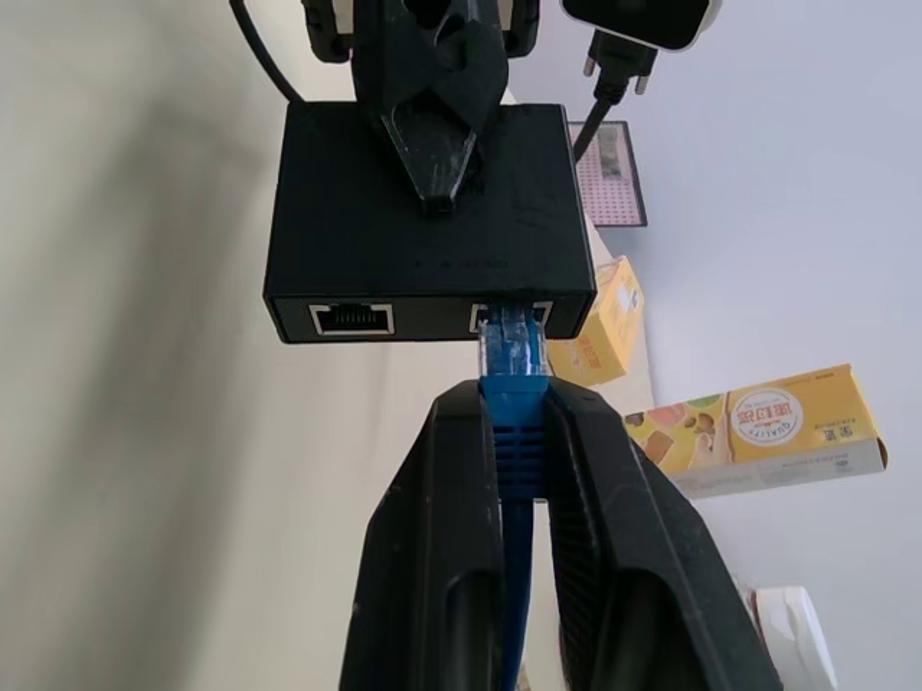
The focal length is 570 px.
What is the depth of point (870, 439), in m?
0.366
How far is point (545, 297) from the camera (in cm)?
10.6
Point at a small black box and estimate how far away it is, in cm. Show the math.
Pixel: (363, 269)
Edge pixels: (274, 222), (584, 222)
Size in pixels = 584 - 274 = 310 px
True size ~ 6.1 cm
Depth = focal length * true size / size in pixels = 570 * 6.1 / 310 = 11.2 cm
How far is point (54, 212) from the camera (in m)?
0.182
